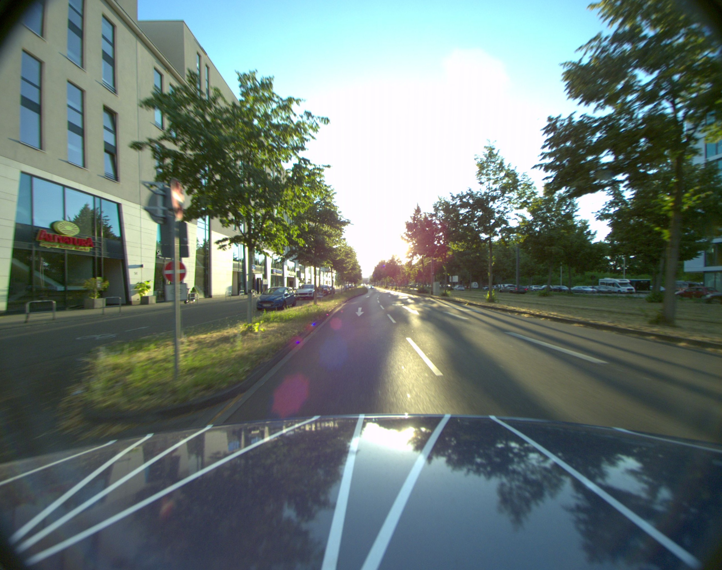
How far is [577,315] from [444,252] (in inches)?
600

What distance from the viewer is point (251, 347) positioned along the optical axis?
246 inches

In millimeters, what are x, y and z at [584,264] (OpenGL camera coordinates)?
(31004, 3269, -35383)

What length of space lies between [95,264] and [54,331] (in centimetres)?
848

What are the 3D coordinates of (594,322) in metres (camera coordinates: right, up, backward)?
(8.08, -1.22, -8.85)

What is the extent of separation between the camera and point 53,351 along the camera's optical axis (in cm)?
678

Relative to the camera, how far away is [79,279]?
15519 mm

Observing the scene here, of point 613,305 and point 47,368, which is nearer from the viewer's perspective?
point 47,368

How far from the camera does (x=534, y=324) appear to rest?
31.8 feet

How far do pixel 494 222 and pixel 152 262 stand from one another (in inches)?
982

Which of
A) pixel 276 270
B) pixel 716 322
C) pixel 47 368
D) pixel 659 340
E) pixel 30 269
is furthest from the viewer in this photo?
pixel 276 270

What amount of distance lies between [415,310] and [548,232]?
18.6 meters

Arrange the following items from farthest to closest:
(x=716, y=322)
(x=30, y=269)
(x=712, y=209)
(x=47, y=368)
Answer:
1. (x=712, y=209)
2. (x=30, y=269)
3. (x=716, y=322)
4. (x=47, y=368)

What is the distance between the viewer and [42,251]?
12.9m

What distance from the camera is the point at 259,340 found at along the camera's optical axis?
6988mm

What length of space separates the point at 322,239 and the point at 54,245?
552 inches

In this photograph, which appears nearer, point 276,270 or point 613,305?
point 613,305

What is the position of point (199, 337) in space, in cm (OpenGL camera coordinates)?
(-539, -163, -841)

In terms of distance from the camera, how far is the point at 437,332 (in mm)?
8587

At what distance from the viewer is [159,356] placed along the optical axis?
561cm

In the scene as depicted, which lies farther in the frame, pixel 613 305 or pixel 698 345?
pixel 613 305

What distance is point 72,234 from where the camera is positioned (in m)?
14.1

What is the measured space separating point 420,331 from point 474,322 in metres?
3.05
